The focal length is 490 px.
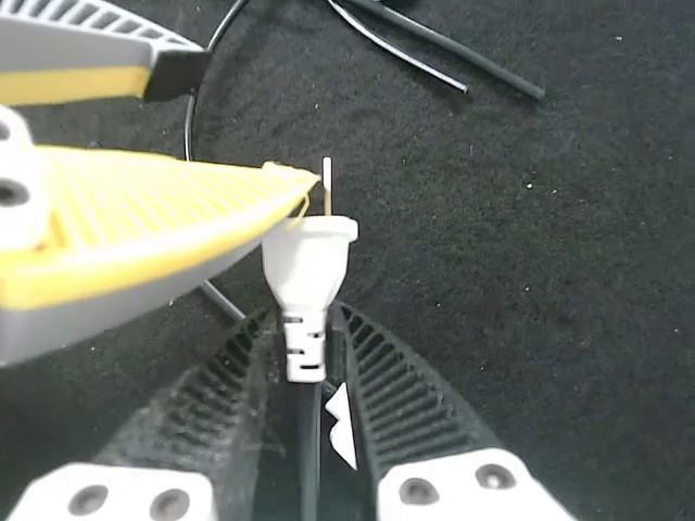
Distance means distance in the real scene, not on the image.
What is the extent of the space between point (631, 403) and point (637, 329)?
1.16 inches

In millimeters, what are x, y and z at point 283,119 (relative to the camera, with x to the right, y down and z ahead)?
(-24, -56, 208)

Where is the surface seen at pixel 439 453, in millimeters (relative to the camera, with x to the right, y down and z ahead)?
(16, 34, 83)

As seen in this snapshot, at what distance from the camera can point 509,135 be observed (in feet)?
0.705

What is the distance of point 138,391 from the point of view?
0.596 feet

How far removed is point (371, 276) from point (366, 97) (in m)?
0.078

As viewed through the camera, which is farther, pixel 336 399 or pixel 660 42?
pixel 660 42

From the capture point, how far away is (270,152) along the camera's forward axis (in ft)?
0.670

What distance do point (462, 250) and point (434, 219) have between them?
1.7 centimetres

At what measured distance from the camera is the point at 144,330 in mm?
186

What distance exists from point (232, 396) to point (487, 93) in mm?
180

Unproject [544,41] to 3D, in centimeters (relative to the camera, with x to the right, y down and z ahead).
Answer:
(9.2, -9.6, 22.6)

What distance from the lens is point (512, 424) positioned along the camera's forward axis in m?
0.188

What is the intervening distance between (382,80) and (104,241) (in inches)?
6.71

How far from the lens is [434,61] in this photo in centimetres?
21.9

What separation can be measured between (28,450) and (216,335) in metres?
0.076

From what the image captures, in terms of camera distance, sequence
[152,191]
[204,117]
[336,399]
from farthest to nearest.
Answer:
[204,117], [336,399], [152,191]

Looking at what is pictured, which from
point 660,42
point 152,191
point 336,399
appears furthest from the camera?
point 660,42

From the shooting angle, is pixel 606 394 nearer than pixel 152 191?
No

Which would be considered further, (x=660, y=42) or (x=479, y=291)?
(x=660, y=42)

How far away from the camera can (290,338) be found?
11.7cm

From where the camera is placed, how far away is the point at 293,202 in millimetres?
104

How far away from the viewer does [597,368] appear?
19.6 centimetres
